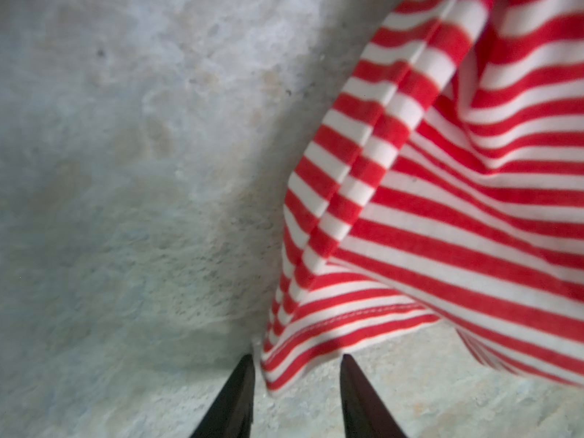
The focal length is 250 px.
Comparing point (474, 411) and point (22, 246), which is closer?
point (22, 246)

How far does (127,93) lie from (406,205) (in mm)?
76

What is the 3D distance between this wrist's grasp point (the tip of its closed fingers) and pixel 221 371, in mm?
30

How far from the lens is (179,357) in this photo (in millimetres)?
92

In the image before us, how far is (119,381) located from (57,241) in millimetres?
53

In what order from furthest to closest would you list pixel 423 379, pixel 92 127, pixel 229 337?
pixel 423 379
pixel 229 337
pixel 92 127

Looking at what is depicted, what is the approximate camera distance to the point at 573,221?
2.34 inches

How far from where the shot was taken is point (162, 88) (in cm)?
6.5

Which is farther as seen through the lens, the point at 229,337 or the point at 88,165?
the point at 229,337

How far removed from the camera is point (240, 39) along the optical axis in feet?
0.21

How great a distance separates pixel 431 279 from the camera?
0.06 m

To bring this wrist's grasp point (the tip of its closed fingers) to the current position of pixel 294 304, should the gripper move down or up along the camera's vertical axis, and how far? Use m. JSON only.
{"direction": "up", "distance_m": 0.032}

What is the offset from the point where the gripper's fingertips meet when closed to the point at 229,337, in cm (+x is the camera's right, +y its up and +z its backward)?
(-2.5, 1.1, 0.0)

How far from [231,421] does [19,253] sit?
74mm

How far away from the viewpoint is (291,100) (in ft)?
0.23

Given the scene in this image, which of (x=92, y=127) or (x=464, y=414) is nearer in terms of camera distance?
(x=92, y=127)

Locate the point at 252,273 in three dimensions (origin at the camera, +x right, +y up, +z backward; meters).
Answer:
(-0.014, -0.018, -0.086)

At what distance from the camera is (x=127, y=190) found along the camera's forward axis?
2.81 inches

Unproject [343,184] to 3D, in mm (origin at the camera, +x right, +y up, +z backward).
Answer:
(11, 7, -54)

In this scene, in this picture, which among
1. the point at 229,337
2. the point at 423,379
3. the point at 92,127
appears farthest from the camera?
the point at 423,379

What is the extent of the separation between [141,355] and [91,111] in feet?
0.25

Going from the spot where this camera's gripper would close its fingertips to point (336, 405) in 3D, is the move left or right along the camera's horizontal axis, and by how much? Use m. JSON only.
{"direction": "right", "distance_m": 0.020}

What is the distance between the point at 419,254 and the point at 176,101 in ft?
0.24

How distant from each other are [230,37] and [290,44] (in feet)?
0.05

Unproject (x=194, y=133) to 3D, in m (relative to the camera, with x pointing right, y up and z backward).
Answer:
(-0.027, 0.022, -0.070)

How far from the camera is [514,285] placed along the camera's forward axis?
5.9 cm

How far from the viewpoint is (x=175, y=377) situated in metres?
0.09
